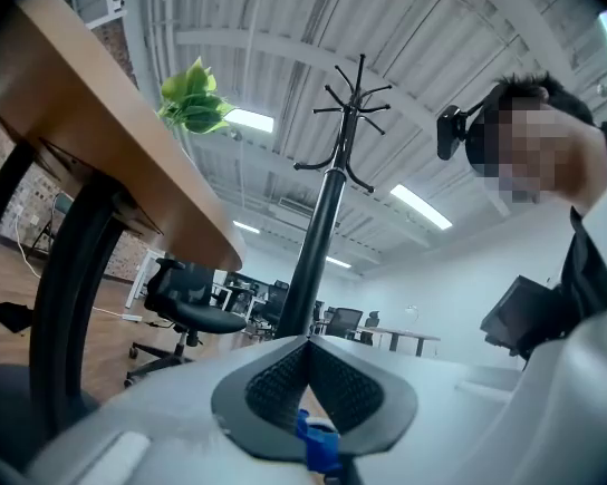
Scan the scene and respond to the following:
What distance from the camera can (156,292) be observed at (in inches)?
27.67

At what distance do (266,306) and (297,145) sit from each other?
2800 mm

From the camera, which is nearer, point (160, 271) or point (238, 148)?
point (160, 271)

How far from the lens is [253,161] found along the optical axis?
2634 millimetres

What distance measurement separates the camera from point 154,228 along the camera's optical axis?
27.7cm

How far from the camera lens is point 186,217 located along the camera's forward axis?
0.569 ft

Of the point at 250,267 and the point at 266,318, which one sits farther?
the point at 250,267

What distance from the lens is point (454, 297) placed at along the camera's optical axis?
2278mm

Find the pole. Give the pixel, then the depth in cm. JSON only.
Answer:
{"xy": [318, 246], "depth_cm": 29.3}

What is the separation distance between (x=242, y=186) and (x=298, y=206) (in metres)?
1.251

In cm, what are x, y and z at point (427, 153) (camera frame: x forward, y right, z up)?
(187.1, 170.0, 125.9)

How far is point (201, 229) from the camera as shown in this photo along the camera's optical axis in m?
0.196

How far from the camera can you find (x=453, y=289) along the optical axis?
235.4 centimetres

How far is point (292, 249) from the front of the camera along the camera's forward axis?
546.9cm

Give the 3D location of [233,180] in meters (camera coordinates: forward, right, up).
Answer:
(3.627, -1.599, 1.451)

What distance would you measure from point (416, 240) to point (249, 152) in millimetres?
3644

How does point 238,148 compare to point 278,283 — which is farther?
point 278,283

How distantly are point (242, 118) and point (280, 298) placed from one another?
296.8 cm
